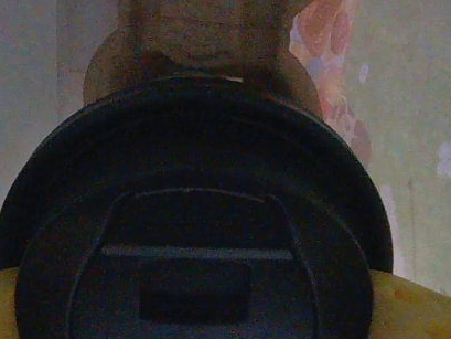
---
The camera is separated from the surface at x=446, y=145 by 11 cm.
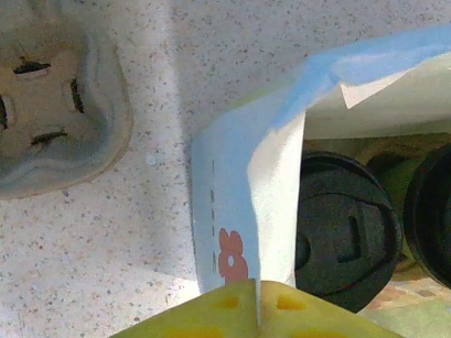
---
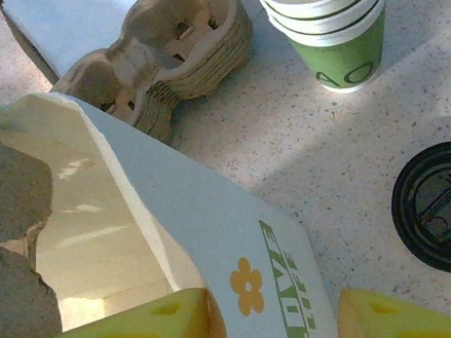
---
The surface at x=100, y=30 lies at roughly 46 cm from the camera.
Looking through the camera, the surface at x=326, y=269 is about 32 cm away.
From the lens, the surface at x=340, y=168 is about 34 cm away.
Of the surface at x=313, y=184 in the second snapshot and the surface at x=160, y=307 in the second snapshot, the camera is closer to the surface at x=313, y=184 in the second snapshot.
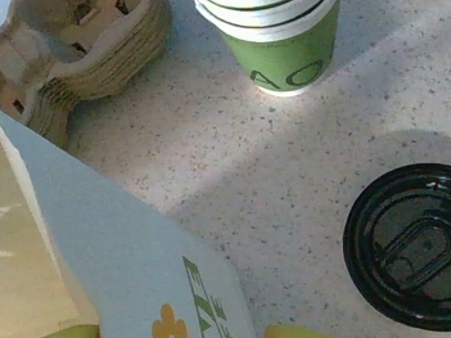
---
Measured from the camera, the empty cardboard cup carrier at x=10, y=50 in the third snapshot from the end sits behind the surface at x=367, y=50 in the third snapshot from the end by 18 cm.
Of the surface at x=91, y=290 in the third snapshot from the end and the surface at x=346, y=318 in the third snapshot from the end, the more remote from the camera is the surface at x=91, y=290 in the third snapshot from the end.
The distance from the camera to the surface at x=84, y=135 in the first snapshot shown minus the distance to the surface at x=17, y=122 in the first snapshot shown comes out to -13 cm.
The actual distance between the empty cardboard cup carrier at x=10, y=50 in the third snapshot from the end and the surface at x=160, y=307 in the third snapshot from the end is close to 20 cm.
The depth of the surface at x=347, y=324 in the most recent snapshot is 32 cm.
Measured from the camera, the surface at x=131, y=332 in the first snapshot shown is 8 cm away.
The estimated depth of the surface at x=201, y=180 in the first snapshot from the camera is 7 cm.
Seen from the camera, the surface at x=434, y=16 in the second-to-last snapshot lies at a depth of 34 cm.
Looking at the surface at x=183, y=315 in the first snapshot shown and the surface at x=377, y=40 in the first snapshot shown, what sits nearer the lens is the surface at x=183, y=315 in the first snapshot shown.
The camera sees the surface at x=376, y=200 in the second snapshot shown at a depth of 21 cm.
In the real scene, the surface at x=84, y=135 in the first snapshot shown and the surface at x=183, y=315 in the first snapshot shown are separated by 4 cm, point to point.
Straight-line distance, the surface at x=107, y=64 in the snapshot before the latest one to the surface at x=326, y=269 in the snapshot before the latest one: 27 cm.
